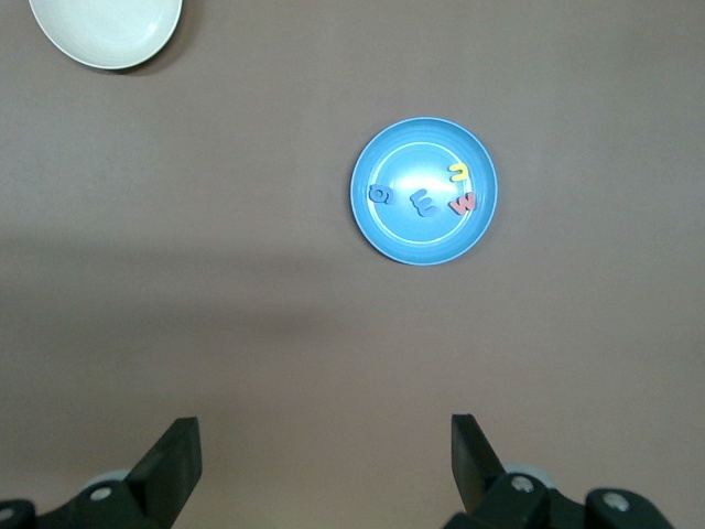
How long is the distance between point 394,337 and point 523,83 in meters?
0.395

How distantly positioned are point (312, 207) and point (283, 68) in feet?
0.626

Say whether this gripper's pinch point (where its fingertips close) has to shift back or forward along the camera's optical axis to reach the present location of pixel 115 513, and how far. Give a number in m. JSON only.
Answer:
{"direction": "back", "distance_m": 0.068}

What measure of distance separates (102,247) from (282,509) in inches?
18.83

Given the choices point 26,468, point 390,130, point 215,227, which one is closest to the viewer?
point 390,130

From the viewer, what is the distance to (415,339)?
2.038ft

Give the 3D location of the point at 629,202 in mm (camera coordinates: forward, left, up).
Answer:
(594, -386, 90)

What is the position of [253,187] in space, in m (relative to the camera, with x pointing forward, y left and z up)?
(0.596, 0.141, 0.110)

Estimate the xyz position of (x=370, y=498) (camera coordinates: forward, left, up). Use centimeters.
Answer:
(65.3, -2.4, -35.8)

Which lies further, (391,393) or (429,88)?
(391,393)

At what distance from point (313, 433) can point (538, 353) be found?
1.163 ft

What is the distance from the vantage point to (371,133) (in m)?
0.586

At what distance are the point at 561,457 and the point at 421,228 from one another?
411 mm

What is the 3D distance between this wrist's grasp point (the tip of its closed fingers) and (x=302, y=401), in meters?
0.496

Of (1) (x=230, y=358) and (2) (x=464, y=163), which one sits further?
(1) (x=230, y=358)

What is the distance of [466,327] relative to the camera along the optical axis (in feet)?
2.030

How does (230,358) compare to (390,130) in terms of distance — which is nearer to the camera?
(390,130)

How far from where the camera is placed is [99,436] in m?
0.644

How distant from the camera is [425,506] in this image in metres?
0.654

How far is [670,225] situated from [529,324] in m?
0.241

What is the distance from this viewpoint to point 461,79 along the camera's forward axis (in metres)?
0.576

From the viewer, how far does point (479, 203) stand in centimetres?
58.8

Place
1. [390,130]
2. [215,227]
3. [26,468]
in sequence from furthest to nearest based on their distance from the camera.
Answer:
[26,468] > [215,227] > [390,130]

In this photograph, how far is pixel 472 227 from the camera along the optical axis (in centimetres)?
58.8

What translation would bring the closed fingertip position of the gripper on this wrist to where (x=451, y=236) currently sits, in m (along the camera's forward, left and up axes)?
(0.431, -0.145, 0.101)

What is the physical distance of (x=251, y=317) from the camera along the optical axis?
619mm

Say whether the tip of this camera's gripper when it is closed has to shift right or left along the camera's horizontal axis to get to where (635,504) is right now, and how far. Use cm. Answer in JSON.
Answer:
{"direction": "right", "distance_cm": 7.2}
